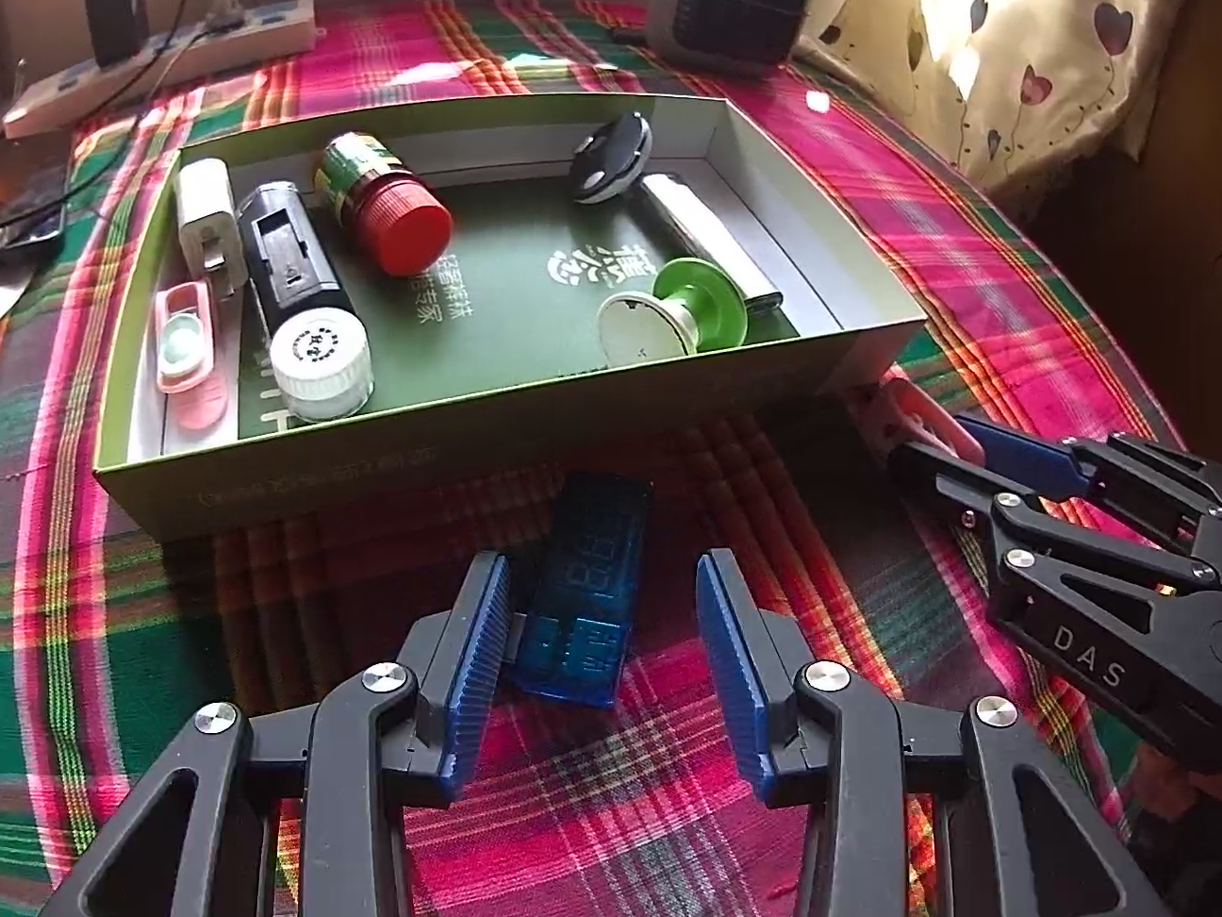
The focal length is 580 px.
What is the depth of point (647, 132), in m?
0.207
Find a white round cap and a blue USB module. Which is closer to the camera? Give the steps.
White round cap: pixel (320, 351), depth ≈ 13.8 cm
Blue USB module: pixel (571, 649), depth ≈ 11.6 cm
Compare the depths: 11.6 < 13.8
Closer to the camera: blue USB module
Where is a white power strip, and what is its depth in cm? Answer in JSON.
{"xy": [272, 32], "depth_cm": 28.3}
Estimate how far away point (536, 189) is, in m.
0.226
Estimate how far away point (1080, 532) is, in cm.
10.5
